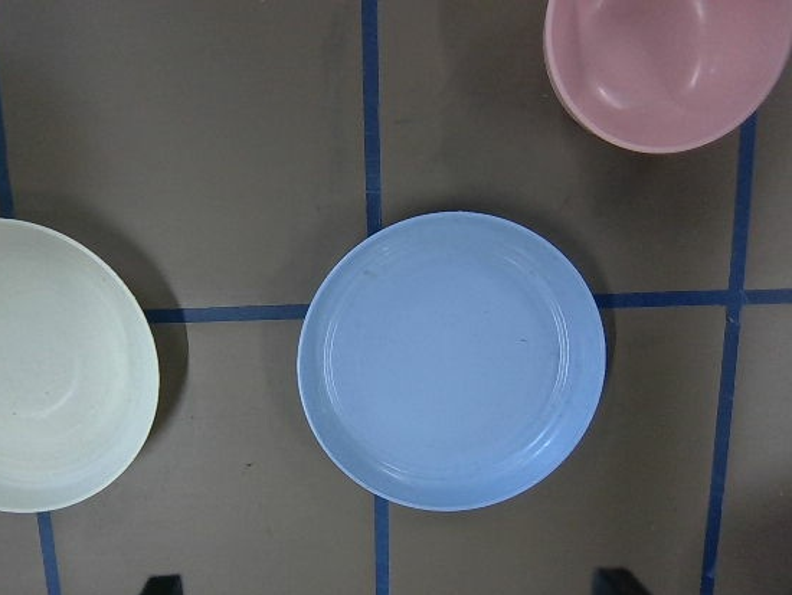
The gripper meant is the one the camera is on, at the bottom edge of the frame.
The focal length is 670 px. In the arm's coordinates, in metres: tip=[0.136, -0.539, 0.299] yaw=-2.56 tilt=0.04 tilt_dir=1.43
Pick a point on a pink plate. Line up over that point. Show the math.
Pink plate: at (658, 75)
Where the gripper would land: (364, 368)
Offset right in the image ≈ 0.185 m
Offset up in the image ≈ 0.183 m
Image right, in the arm's axes = (cos(yaw), sin(yaw)) = (cos(-2.56), sin(-2.56)) = (-0.836, -0.549)
Image up, in the arm's axes = (-sin(yaw), cos(yaw)) = (0.549, -0.836)
Move = offset right × image right + offset up × image up = 0.185 × (-0.836, -0.549) + 0.183 × (0.549, -0.836) = (-0.054, -0.255) m
New position = tip + move = (0.136, -0.539) + (-0.054, -0.255) = (0.082, -0.794) m
Distance to move = √((-0.054)² + (-0.255)²) = 0.261 m
Already lined up (within 0.02 m)? 0.261 ≥ 0.02, so no
